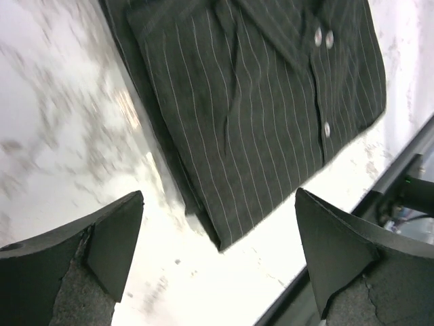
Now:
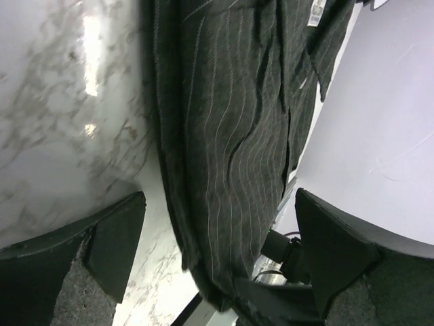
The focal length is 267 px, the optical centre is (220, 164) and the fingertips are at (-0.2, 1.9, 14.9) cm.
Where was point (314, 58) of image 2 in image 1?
[321, 12]
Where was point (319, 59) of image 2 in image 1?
[328, 10]
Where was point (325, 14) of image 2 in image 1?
out of view
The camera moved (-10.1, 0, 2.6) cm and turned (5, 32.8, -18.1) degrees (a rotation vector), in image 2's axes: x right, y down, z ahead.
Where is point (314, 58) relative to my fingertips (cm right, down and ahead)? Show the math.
Same point in image 1: (321, 12)
Lens distortion: small
Without the rotation = (321, 12) rotated by (-5, -32.8, 18.1) degrees = (198, 63)
Disparity in x = 198 - 314 = -116 px
Pixels from centre = 198 - 220 = -22 px
Depth = (focal length × move right - pixels from centre × move ahead) / disparity = (267 × (-10.1) - (-22) × 2.6) / (-116) = (-2696.7 - (-57.2)) / (-116) = -2639.5 / (-116) = 22.8 cm
Right of the camera = (x - centre x) × depth / focal length = (314 - 220) × 22.8 / 267 = 8.0 cm
Down from the camera = (y - centre y) × depth / focal length = (58 - 164) × 22.8 / 267 = -9.1 cm
Offset = (right, down, depth) - fingertips = (8.0, -9.1, 22.8) - (-0.2, 1.9, 14.9) = (8.2, -11.0, 7.9) cm
Between the fingers? no
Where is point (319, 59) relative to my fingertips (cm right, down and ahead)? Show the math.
Same point in image 1: (328, 10)
Lens distortion: small
Without the rotation = (328, 10) rotated by (-5, -32.8, 18.1) degrees = (204, 65)
Disparity in x = 204 - 319 = -115 px
Pixels from centre = 204 - 220 = -16 px
Depth = (focal length × move right - pixels from centre × move ahead) / disparity = (267 × (-10.1) - (-16) × 2.6) / (-115) = (-2696.7 - (-41.6)) / (-115) = -2655.1 / (-115) = 23.1 cm
Right of the camera = (x - centre x) × depth / focal length = (319 - 220) × 23.1 / 267 = 8.6 cm
Down from the camera = (y - centre y) × depth / focal length = (59 - 164) × 23.1 / 267 = -9.1 cm
Offset = (right, down, depth) - fingertips = (8.6, -9.1, 23.1) - (-0.2, 1.9, 14.9) = (8.8, -11.0, 8.2) cm
Between the fingers? no
